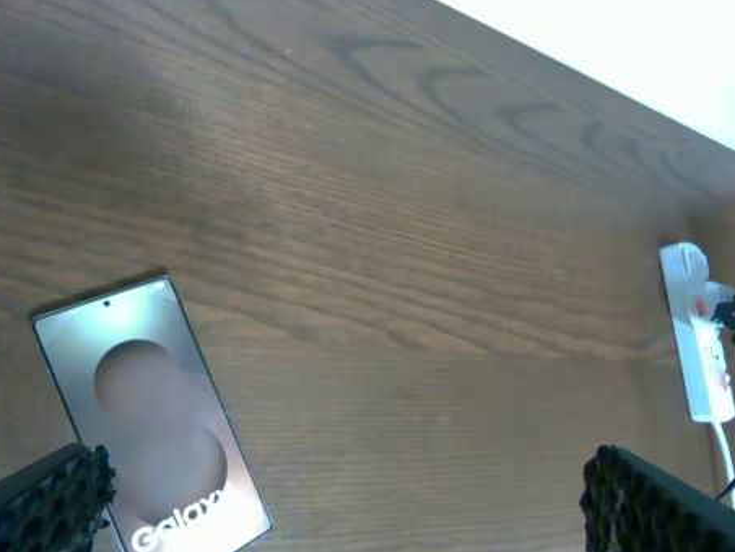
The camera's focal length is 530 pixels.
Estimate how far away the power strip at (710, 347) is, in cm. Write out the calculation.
Physical span ≈ 20.2 cm
Opposite edges: (691, 244), (724, 420)
Span in pixels = √((724 − 691)² + (420 − 244)²) = 179 px
Distance = focal length × physical span / span in pixels = 530 × 20.2 / 179 = 59.8 cm
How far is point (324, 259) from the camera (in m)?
0.384
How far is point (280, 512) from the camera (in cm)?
32.4
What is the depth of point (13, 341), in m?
0.272
